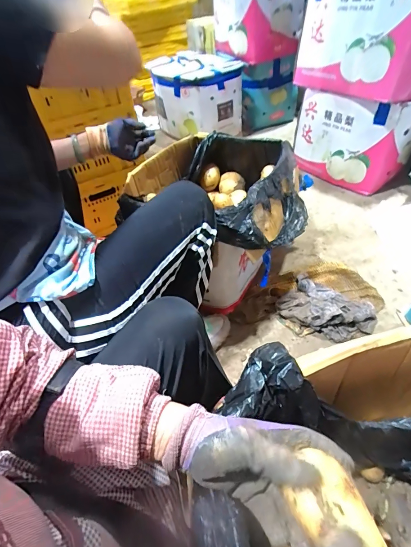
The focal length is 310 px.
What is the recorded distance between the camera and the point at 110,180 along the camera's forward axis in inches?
45.23

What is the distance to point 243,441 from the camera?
260mm

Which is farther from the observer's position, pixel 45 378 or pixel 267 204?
pixel 267 204

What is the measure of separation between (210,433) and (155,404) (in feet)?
0.20

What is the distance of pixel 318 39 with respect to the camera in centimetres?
109.2

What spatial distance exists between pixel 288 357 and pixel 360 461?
13.97 inches

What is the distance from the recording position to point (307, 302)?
2.978ft

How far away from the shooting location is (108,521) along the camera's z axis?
0.36 meters

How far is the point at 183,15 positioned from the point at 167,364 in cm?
222.1

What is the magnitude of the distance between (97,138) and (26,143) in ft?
0.50

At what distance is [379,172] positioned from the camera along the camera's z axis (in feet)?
4.08

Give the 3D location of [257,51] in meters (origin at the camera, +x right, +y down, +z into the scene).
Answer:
(0.240, -1.026, 1.430)

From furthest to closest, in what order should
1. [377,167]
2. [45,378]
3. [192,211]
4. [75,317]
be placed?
1. [377,167]
2. [192,211]
3. [75,317]
4. [45,378]

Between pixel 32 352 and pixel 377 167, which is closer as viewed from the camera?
pixel 32 352

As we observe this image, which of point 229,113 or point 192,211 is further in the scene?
point 229,113

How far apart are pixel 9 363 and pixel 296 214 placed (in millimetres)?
764

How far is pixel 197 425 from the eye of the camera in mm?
289

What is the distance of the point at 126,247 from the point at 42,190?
6.52 inches

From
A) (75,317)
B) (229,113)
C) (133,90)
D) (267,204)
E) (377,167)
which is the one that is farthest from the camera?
(133,90)

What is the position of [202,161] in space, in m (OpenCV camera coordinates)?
(-0.011, -0.371, 1.018)

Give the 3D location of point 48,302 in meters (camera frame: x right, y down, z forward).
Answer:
(-0.253, 0.047, 0.499)

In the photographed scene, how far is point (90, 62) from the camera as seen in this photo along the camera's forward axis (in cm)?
47.3

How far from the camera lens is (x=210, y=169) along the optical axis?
3.422ft
